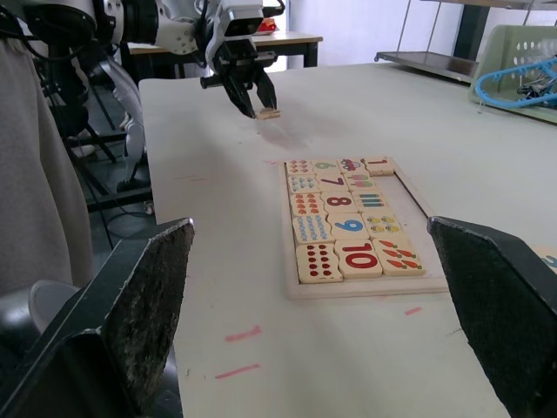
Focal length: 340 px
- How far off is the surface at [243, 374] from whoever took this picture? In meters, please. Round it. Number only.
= 0.17
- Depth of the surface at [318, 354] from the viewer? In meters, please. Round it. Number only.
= 0.18
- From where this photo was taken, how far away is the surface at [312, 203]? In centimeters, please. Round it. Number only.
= 30
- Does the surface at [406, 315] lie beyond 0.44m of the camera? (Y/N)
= N.
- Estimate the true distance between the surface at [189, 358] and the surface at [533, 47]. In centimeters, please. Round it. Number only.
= 69
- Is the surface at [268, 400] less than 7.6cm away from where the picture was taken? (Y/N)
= N.
